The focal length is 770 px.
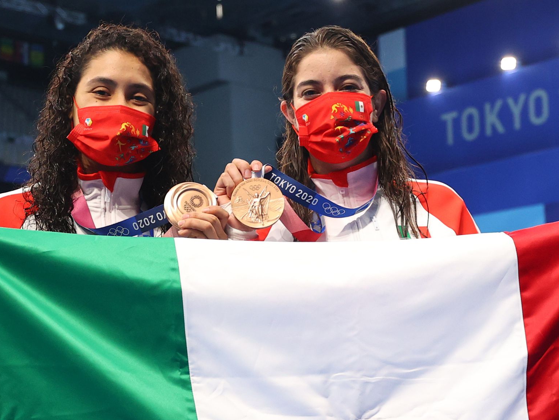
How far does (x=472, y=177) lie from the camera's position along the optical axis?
8.52 meters

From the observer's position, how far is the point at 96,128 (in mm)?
2118

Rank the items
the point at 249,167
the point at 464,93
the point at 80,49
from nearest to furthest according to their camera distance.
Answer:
the point at 249,167 → the point at 80,49 → the point at 464,93

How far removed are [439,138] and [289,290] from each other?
7573mm

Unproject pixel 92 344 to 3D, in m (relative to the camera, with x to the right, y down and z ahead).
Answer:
(-0.36, 0.26, 1.52)

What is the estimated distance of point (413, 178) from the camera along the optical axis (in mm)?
2288

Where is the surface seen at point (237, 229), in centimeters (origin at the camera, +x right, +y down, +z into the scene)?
(-10, 5, 189)

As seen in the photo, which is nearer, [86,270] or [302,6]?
[86,270]

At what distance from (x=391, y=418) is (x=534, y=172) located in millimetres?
6866

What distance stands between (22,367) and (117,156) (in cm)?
80

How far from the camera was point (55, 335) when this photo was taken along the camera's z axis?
149 cm

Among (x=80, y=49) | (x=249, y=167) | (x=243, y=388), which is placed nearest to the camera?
(x=243, y=388)

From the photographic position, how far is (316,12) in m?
9.30

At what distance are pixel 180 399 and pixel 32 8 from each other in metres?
7.49

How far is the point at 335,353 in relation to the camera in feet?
5.23

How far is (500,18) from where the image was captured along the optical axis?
845 centimetres

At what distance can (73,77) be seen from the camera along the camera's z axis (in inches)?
90.2

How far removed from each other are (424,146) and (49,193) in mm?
7283

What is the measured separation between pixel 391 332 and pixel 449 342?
0.13 metres

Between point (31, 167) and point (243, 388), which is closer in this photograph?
point (243, 388)

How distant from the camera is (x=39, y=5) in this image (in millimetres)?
8274

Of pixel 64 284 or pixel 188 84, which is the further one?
pixel 188 84

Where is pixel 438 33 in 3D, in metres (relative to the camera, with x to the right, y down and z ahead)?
(1.86, -2.07, 9.02)
